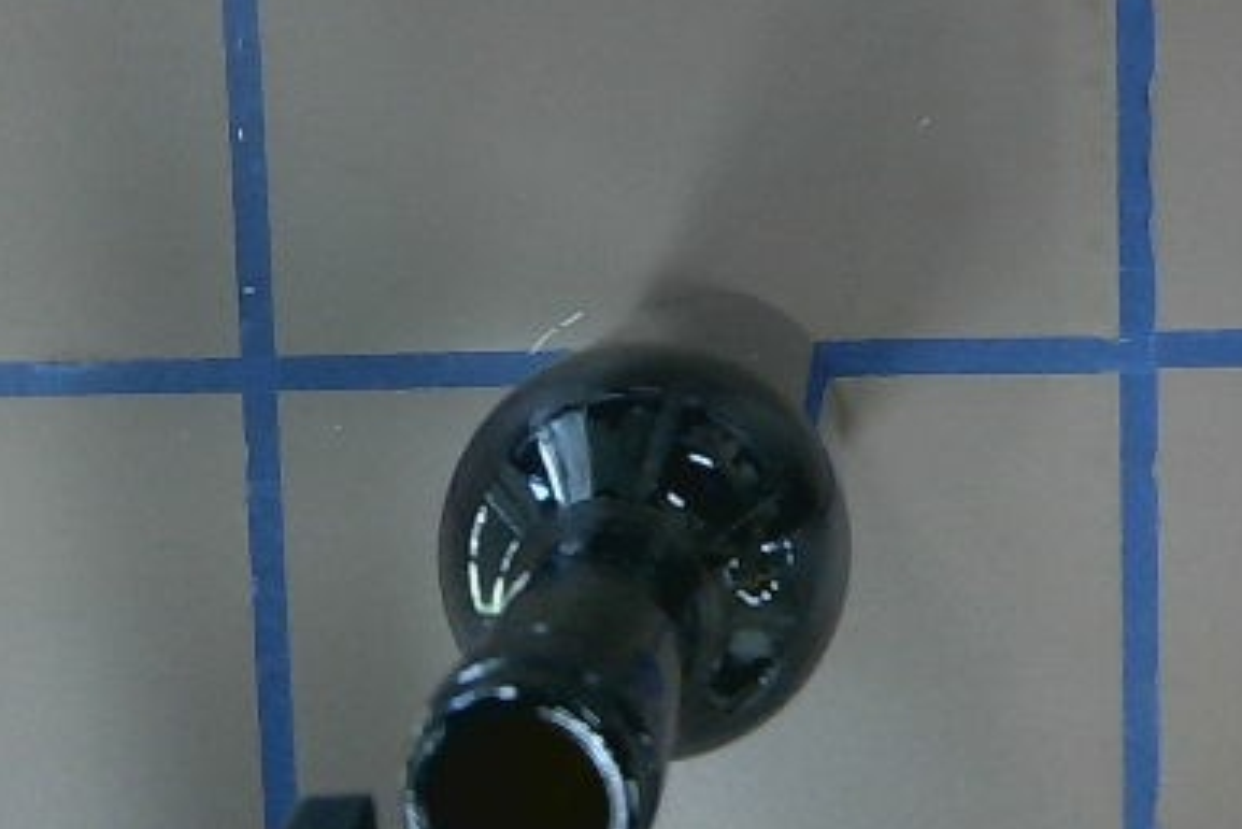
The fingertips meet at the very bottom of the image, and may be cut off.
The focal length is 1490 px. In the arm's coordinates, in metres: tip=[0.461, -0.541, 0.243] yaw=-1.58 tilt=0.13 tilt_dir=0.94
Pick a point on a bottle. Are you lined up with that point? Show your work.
Bottle: at (646, 527)
Spot straight below the gripper: (846, 615)
Gap right in the picture ≈ -0.029 m
Gap up in the picture ≈ 0.019 m
Picture right, in the arm's axes = (cos(yaw), sin(yaw)) = (cos(-1.58), sin(-1.58)) = (-0.009, -1.000)
Picture up, in the arm's axes = (-sin(yaw), cos(yaw)) = (1.000, -0.009)
Move = gap right · picture right + gap up · picture up = -0.029 · (-0.009, -1.000) + 0.019 · (1.000, -0.009) = (0.019, 0.029) m
Target = tip + move = (0.461, -0.541) + (0.019, 0.029) = (0.480, -0.512) m
Distance to move = √(0.019² + 0.029²) = 0.035 m
Lined up (within 0.02 m)? 0.035 ≥ 0.02, so no
